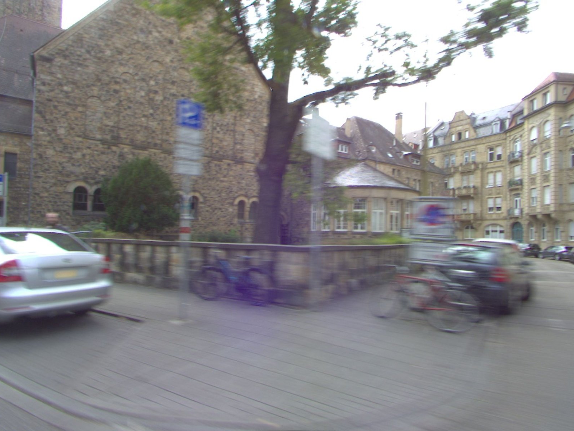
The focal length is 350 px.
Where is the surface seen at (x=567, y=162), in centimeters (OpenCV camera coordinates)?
(3109, -560, 3847)

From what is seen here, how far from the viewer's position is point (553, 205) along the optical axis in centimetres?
3855

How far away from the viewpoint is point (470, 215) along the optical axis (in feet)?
170

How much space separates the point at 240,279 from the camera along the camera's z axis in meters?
6.82

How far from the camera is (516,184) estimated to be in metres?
46.2

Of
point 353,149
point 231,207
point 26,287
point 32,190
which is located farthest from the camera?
point 353,149

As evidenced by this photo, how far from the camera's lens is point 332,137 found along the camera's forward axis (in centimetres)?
686

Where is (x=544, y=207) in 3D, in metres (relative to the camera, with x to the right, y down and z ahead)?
(29.72, -0.90, 40.11)

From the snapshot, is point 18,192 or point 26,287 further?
point 18,192

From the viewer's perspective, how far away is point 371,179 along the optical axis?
27.9 meters

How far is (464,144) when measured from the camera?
54.4 meters

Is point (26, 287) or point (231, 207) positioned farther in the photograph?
point (231, 207)

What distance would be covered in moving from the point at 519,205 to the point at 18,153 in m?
53.6

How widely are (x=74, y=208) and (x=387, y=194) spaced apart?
21.2 meters

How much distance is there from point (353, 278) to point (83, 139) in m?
19.6

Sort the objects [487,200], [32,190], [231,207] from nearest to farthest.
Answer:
[32,190], [231,207], [487,200]

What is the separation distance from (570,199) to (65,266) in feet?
156

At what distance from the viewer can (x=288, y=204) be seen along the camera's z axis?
3214 centimetres

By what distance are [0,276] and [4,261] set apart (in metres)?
0.19

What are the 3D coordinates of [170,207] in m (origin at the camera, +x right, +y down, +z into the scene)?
(-7.19, -0.49, 21.95)

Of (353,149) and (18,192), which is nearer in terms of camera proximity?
(18,192)

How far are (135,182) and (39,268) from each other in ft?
54.1

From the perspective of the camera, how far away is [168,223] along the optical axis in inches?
847
